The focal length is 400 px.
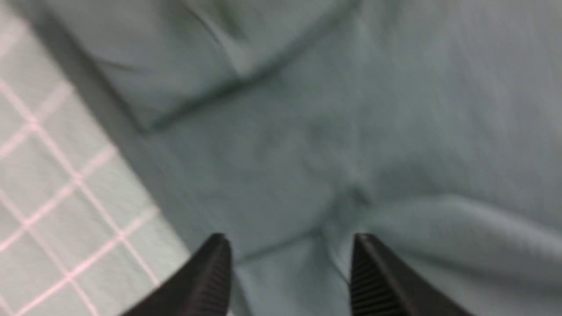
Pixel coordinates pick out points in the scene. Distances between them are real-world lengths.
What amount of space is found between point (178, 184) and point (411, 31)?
0.443ft

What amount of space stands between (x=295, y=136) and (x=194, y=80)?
56mm

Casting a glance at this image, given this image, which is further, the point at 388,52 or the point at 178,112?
the point at 178,112

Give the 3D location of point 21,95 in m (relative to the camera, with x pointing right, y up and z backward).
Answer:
(-0.144, 0.037, -0.219)

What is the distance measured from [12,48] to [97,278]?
0.135 m

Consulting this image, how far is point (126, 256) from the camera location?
0.225 meters

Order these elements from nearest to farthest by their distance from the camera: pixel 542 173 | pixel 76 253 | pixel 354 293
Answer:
pixel 354 293
pixel 542 173
pixel 76 253

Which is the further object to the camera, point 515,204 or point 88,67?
point 88,67

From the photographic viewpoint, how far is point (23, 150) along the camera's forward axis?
0.226 meters

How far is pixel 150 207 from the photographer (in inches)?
8.49

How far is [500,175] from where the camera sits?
17.8cm

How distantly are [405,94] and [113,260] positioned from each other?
0.181 m

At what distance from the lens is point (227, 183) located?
0.666ft

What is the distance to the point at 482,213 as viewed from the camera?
0.599 feet

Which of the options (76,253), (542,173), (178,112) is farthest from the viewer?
(76,253)

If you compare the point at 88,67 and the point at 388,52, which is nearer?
the point at 388,52

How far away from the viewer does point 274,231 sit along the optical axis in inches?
8.01

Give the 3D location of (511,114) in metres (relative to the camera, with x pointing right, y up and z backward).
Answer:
(0.098, 0.021, -0.172)

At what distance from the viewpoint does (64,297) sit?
9.39 inches

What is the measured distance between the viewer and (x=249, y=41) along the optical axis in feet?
0.588

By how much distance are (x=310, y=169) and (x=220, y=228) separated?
2.29 inches

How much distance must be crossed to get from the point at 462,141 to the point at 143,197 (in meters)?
0.163

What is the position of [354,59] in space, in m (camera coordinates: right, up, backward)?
(0.032, 0.046, -0.178)
